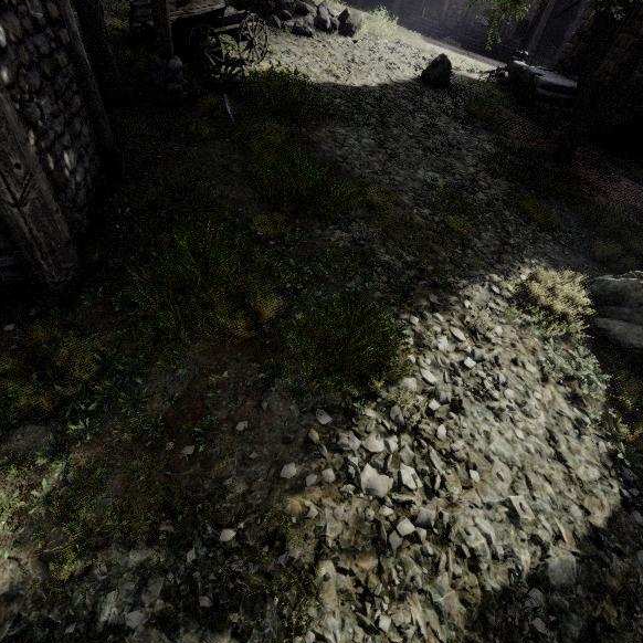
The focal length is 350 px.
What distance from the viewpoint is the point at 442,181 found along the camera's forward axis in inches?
325

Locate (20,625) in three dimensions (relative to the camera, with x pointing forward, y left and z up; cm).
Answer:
(278, 234, -235)

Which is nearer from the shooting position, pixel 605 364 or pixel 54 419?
pixel 54 419

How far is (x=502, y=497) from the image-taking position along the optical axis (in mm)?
3851

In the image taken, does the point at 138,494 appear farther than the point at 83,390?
No

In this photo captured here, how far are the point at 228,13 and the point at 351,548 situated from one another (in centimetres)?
1198

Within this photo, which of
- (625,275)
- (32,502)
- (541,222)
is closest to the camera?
(32,502)

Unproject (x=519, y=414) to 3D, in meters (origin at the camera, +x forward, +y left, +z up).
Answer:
(4.54, -2.49, -1.17)

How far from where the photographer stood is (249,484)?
11.5 feet

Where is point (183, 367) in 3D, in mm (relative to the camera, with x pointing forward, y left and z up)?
(4090, 1600, -527)

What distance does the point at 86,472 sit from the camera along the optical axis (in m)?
3.35

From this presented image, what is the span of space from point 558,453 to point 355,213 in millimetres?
4686

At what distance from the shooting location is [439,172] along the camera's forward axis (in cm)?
852

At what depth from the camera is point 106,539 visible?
3.18 metres

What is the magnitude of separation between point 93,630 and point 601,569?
183 inches

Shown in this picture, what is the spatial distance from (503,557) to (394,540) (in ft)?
3.67

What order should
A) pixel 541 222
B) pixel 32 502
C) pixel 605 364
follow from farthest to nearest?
1. pixel 541 222
2. pixel 605 364
3. pixel 32 502

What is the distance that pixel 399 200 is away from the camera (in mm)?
7085

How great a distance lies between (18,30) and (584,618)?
812 centimetres

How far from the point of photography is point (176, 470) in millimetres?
3543

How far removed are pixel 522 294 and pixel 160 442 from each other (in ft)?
19.3

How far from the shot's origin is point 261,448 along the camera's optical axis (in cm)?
370

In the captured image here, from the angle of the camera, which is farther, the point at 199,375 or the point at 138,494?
the point at 199,375
